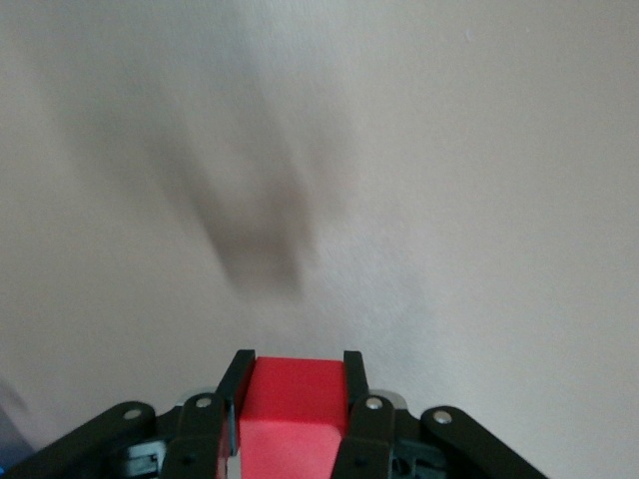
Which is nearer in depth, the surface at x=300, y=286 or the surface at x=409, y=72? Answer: the surface at x=409, y=72
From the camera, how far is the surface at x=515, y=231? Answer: 205 millimetres
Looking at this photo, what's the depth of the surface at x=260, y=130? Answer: 186 millimetres
